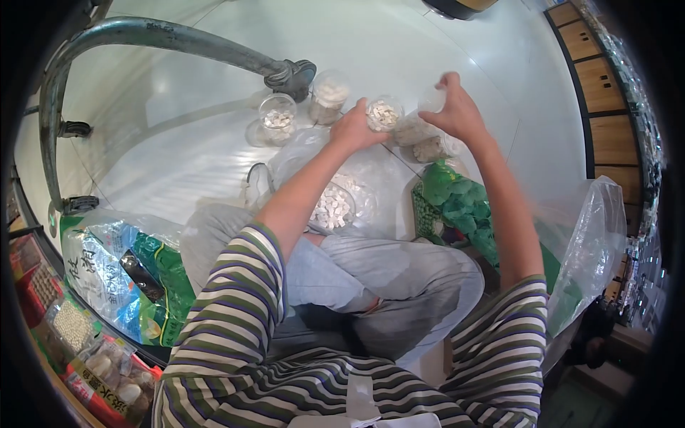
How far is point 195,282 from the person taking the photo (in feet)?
0.96

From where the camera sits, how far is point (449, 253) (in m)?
0.41

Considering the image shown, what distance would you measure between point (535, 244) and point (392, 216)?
1.237ft

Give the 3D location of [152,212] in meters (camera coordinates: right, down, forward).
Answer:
(-0.566, -0.021, 0.478)

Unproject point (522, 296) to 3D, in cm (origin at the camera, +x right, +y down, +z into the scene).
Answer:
(23.6, 10.0, 19.9)

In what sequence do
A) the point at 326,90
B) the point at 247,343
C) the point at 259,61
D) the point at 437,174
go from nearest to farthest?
the point at 247,343 < the point at 259,61 < the point at 326,90 < the point at 437,174

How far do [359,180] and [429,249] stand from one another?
0.23m

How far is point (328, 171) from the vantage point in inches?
13.58

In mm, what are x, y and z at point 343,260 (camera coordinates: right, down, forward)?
(6, 84, 448)

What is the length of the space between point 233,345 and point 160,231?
0.43 metres

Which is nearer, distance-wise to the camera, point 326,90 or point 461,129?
point 461,129

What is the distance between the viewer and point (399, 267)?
1.353 feet

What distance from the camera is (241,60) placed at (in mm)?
247

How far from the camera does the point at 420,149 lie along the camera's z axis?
0.53 m

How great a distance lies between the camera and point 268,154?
1.627ft

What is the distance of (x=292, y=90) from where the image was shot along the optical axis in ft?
1.34

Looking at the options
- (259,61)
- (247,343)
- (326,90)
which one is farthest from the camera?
(326,90)

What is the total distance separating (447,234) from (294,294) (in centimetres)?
37.1

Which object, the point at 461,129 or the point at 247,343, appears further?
the point at 461,129

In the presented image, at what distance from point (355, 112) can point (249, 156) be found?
0.27m

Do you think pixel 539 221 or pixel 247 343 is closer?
pixel 247 343

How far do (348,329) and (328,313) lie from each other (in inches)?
2.64

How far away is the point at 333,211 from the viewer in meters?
0.48
